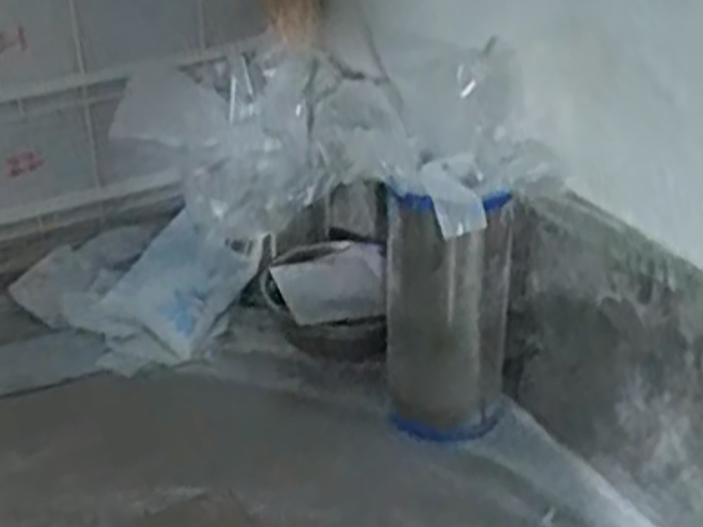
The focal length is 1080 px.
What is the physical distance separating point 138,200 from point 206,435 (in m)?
0.277

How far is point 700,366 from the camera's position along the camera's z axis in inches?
28.19

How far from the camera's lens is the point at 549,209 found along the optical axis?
0.805m

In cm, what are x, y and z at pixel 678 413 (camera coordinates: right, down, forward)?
(21.9, 10.1, 74.8)

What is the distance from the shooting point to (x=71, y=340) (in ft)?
3.081

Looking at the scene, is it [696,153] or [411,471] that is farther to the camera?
[411,471]

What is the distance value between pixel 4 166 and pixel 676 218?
1.846 ft

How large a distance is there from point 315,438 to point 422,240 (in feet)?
0.568

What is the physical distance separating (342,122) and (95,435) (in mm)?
309

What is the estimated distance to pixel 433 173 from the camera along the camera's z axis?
0.765 m

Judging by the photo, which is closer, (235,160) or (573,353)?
(573,353)

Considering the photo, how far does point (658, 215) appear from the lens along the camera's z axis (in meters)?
0.714

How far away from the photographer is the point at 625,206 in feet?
2.422

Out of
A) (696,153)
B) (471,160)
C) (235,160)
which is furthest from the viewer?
(235,160)

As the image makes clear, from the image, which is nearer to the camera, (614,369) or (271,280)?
(614,369)

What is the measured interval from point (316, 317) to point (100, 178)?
24.8 cm

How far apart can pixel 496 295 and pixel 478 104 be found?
0.507ft

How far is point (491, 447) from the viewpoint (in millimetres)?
859

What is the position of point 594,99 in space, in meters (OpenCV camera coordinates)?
(0.162, -0.110, 0.733)

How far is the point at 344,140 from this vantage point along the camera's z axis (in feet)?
2.678

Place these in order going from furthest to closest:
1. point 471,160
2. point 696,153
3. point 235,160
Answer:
1. point 235,160
2. point 471,160
3. point 696,153

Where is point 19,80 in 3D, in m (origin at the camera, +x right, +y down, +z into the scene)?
(-0.278, -0.153, 0.886)

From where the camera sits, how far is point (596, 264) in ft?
2.573
